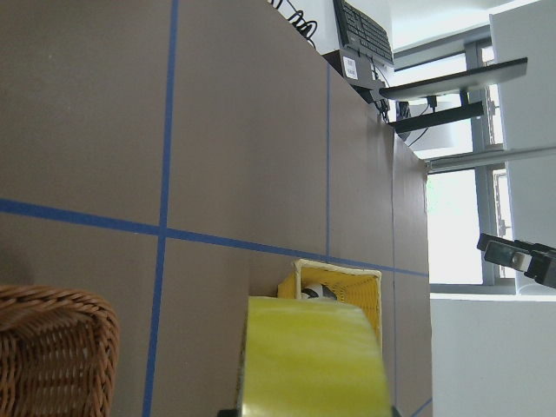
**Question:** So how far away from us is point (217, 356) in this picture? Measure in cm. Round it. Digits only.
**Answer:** 48

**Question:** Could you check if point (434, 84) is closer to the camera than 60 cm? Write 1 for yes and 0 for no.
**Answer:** 0

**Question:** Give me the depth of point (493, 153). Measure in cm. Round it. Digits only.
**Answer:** 135

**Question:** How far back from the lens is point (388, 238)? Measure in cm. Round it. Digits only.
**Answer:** 106

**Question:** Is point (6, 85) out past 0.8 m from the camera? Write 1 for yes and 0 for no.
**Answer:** 0

